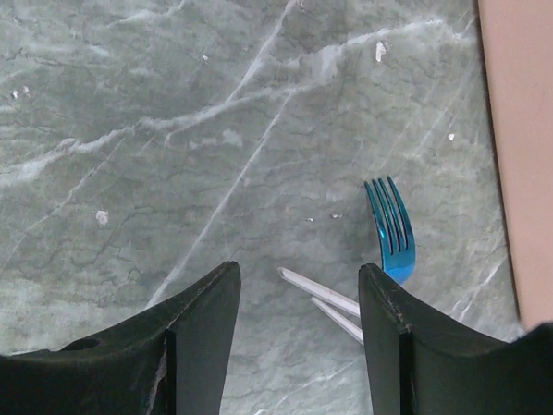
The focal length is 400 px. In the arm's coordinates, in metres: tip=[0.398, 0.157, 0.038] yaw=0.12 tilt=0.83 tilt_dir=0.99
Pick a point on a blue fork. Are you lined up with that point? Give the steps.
Blue fork: pixel (390, 226)
Where the gripper would land, going straight down: (258, 246)
Error right in the image ~ 0.068 m
Error up in the image ~ 0.000 m
Image right, in the arm's axes = (cos(yaw), sin(yaw)) = (cos(0.12), sin(0.12)) = (0.993, 0.120)
Image up, in the arm's axes = (-sin(yaw), cos(yaw)) = (-0.120, 0.993)
Move = error right * image right + error up * image up = 0.068 * (0.993, 0.120) + 0.000 * (-0.120, 0.993) = (0.068, 0.008) m
Target = tip + move = (0.398, 0.157) + (0.068, 0.008) = (0.466, 0.165) m
Distance to move = sqrt(0.068**2 + 0.008**2) = 0.068 m
Lined up (within 0.02 m)? 0.068 >= 0.02, so no
